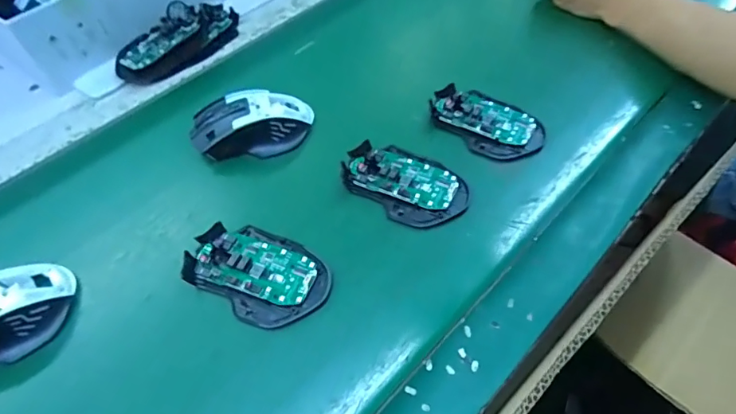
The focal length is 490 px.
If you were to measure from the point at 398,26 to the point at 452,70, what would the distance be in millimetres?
96

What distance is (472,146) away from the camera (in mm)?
466

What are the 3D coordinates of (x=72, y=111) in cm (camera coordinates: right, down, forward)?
(-31.1, -10.0, 54.0)

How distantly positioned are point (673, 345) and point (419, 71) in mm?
382

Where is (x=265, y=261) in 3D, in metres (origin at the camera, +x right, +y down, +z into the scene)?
(-0.082, 0.044, 0.396)

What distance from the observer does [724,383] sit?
1.456ft

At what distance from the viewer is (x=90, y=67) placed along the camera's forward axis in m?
0.561

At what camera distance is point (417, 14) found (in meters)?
0.619

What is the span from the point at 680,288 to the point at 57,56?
672mm

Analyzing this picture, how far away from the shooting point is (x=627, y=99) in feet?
1.652

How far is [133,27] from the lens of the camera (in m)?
0.574

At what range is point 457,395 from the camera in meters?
0.330

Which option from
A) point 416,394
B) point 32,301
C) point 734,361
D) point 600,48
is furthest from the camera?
point 600,48

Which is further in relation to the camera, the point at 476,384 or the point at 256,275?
the point at 256,275

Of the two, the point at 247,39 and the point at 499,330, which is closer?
the point at 499,330

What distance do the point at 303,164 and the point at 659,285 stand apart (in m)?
0.366

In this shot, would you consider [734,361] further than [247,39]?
No

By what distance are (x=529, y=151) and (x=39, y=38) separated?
0.493 meters

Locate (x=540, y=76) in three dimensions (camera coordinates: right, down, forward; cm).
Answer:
(19.7, -14.9, 55.0)

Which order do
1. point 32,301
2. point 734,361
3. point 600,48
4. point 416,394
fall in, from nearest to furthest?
point 416,394, point 32,301, point 734,361, point 600,48

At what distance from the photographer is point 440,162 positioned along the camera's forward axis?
45.7 centimetres

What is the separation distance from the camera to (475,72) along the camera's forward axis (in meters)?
0.562

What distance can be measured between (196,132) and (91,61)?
0.183 m
